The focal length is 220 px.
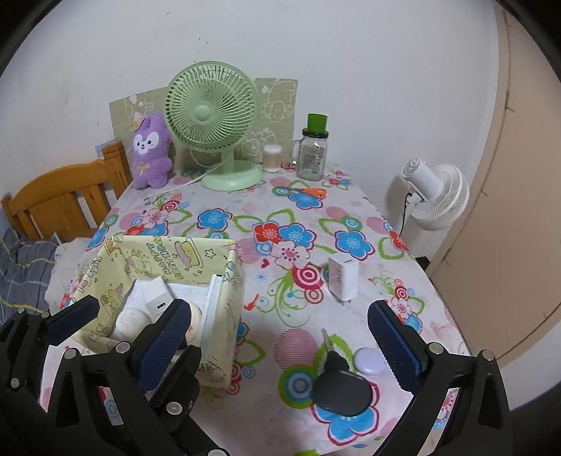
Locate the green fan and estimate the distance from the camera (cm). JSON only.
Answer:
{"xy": [210, 116], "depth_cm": 36.6}

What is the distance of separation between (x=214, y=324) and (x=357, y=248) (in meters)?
0.31

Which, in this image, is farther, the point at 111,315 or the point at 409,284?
the point at 409,284

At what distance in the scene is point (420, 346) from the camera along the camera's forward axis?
0.06m

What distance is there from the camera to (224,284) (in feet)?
0.67

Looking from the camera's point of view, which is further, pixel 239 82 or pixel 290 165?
pixel 290 165

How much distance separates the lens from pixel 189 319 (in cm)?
10.5

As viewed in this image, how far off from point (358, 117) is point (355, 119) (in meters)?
0.01

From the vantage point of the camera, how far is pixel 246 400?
0.639 ft

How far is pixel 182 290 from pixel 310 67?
0.66 m

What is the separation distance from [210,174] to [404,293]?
1.788 ft

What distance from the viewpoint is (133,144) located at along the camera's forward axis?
48.1 cm

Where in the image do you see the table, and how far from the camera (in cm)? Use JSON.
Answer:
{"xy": [351, 207], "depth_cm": 50.0}

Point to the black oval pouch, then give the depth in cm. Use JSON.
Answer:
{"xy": [342, 391], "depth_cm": 18.6}

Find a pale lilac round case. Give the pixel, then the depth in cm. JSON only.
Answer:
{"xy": [368, 360], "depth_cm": 22.6}

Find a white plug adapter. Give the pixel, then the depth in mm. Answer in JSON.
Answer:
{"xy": [342, 277], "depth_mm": 277}

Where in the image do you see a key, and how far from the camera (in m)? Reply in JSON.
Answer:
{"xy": [328, 342], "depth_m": 0.255}

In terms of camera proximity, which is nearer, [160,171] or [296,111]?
[160,171]

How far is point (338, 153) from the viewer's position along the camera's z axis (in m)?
0.70

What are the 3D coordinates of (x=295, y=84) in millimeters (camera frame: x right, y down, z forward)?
(49, -462, 520)

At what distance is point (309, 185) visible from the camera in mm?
571

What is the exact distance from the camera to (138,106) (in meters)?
0.46

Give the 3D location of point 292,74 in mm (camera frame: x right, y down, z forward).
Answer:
(40, -486, 497)
